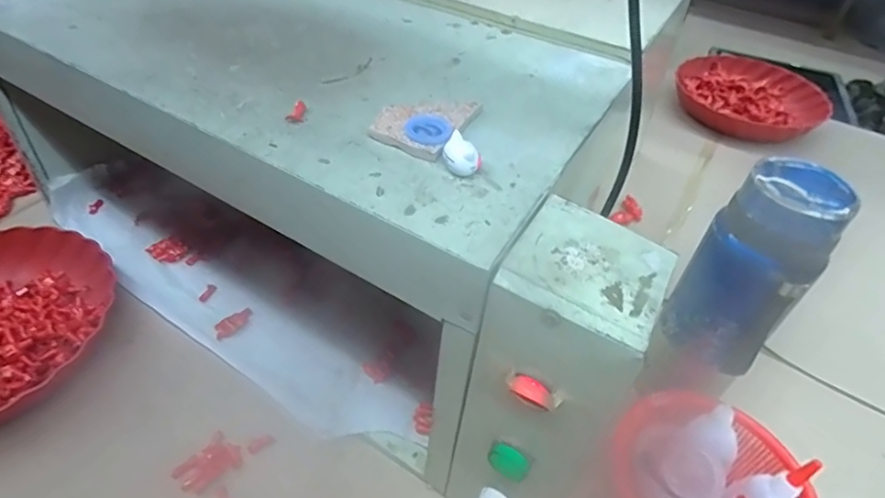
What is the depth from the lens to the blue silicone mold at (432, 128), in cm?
36.6
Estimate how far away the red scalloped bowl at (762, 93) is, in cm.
97.6
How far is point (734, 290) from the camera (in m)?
0.415
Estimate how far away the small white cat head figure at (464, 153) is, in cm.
33.8
